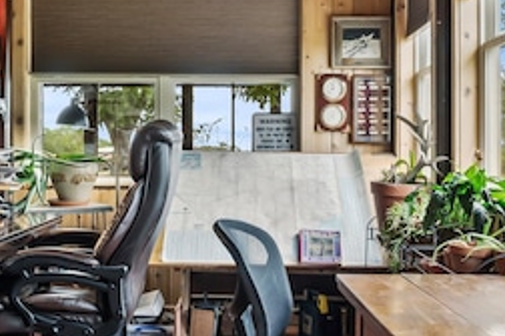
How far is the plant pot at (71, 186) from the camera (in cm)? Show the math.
Opposite edges: (50, 176), (97, 176)
Real size ≈ 28.1 cm
Size in the image = 97 - 50 = 47 px
Focal length ≈ 770 px
Depth = focal length × real size / size in the image = 770 × 28.1 / 47 = 460.4 cm
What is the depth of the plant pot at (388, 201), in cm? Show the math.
Opposite edges: (370, 186), (421, 186)
Real size ≈ 26.6 cm
Size in the image = 421 - 370 = 51 px
Depth = focal length × real size / size in the image = 770 × 26.6 / 51 = 401.6 cm
